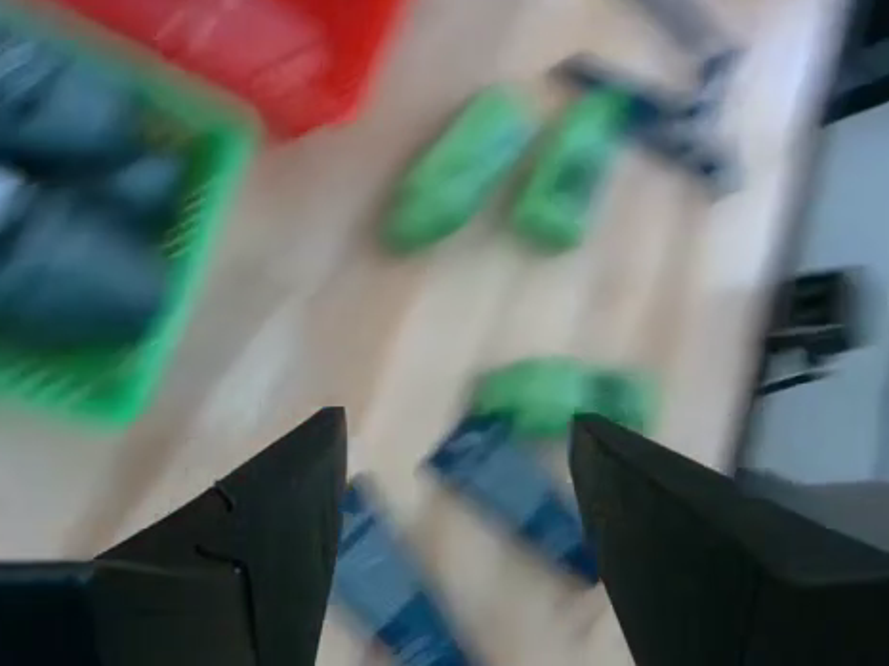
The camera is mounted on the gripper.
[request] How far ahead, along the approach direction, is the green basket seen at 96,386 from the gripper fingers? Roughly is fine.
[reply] 8 cm.
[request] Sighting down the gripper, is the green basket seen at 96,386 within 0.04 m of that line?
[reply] Nope.
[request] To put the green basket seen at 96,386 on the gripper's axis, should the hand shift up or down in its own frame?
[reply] Down.
